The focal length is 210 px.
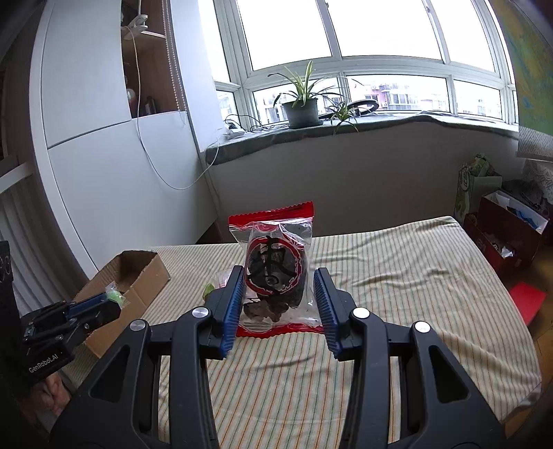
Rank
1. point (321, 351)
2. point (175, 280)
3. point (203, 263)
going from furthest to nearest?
point (203, 263), point (175, 280), point (321, 351)

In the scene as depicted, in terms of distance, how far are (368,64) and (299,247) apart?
1584 mm

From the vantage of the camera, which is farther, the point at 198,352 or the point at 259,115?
the point at 259,115

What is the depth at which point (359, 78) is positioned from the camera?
118.0 centimetres

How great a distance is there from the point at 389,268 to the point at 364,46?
1.55 meters

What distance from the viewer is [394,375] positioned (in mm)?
156

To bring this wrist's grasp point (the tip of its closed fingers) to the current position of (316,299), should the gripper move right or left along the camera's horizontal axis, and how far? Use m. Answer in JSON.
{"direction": "right", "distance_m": 0.019}

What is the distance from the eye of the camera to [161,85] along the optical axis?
68.1cm

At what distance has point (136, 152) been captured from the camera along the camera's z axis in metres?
0.53

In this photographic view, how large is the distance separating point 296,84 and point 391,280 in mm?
775

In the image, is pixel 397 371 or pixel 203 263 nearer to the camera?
pixel 397 371

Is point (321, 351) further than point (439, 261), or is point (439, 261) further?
point (439, 261)

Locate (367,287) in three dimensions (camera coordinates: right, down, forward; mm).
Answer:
(136, 105, 290)

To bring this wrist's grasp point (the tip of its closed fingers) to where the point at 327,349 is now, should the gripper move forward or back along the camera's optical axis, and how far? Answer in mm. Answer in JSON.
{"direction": "forward", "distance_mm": 86}

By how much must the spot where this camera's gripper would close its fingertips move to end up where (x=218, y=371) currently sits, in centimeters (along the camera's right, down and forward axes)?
(-7.5, 15.6, 8.0)

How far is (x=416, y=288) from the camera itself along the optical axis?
0.25m

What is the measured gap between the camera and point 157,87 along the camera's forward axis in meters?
0.69

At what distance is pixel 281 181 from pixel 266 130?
0.938 feet

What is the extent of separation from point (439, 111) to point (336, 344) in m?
1.81

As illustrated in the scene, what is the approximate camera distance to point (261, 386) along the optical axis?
185 millimetres

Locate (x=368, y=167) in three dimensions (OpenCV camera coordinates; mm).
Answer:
(336, -188, 720)

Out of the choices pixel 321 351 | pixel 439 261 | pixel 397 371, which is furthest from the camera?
pixel 439 261

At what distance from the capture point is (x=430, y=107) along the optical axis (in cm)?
112.5

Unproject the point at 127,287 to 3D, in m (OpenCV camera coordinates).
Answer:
(-0.347, 0.160, 0.383)

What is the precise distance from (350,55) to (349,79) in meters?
0.20

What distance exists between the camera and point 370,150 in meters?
0.69

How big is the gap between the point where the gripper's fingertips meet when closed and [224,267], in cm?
30.7
